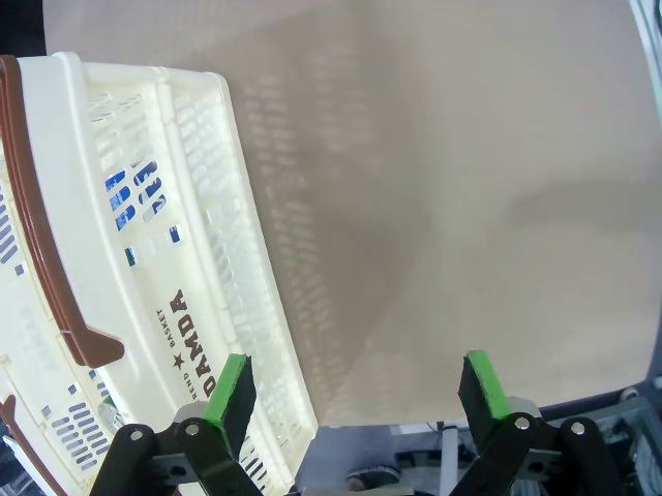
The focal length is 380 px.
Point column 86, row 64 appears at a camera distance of 14.6 centimetres.
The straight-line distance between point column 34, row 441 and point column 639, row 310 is 60.4 centimetres.
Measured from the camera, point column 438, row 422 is 34.7 centimetres away.
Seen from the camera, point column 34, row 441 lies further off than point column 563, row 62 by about 4.8 centimetres.
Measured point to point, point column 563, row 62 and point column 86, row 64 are 31.0 centimetres apart.
